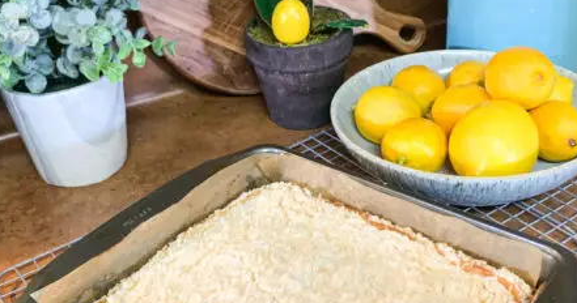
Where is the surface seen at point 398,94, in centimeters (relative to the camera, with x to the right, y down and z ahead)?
(12, -6, 76)

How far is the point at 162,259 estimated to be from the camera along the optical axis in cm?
63

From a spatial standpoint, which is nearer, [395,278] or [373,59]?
[395,278]

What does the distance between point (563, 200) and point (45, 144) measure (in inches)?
22.0

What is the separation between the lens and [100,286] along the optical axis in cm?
61

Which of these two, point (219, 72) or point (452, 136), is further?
point (219, 72)

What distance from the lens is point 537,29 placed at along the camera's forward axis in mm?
855

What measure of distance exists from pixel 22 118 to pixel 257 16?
0.31 meters

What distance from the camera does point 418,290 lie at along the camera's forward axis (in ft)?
1.91

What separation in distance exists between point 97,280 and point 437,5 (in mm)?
747

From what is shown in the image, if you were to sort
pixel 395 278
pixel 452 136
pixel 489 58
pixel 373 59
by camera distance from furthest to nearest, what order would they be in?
pixel 373 59 → pixel 489 58 → pixel 452 136 → pixel 395 278

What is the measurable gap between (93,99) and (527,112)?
18.0 inches

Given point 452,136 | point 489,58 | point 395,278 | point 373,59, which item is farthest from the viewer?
point 373,59

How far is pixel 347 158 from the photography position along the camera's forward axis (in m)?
0.82

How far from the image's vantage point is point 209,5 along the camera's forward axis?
925mm

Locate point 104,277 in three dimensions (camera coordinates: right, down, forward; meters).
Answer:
(-0.16, 0.11, 0.61)

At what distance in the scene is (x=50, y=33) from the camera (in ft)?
2.38

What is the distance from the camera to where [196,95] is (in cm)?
101

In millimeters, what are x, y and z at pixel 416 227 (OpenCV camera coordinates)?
(114, 68, 635)

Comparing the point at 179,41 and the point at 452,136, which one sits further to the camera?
the point at 179,41

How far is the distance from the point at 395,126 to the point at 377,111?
0.03 metres

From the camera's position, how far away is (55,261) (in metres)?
0.59

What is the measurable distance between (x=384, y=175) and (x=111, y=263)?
278mm
